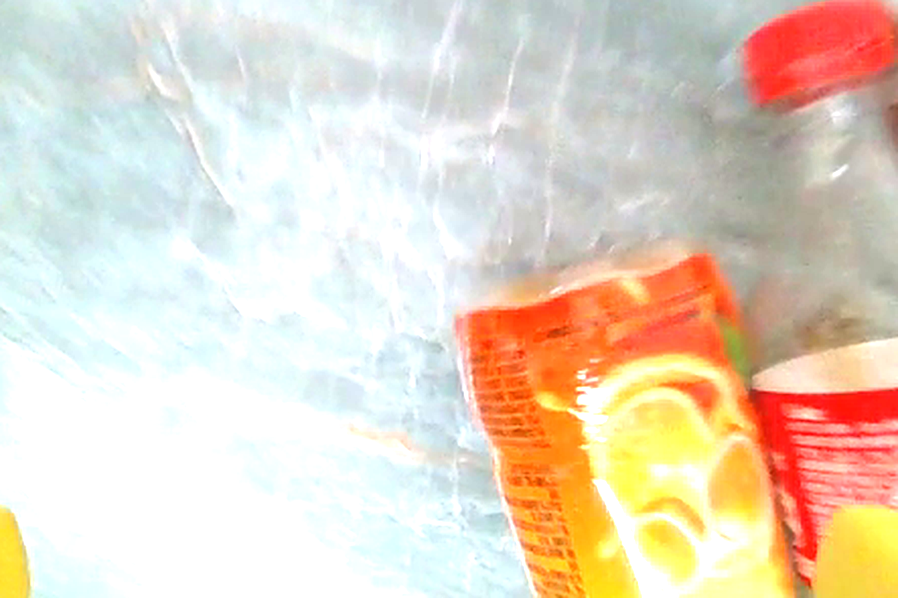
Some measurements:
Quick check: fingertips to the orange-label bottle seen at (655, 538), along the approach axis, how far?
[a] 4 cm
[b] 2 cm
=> a
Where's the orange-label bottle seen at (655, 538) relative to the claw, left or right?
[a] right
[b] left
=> a
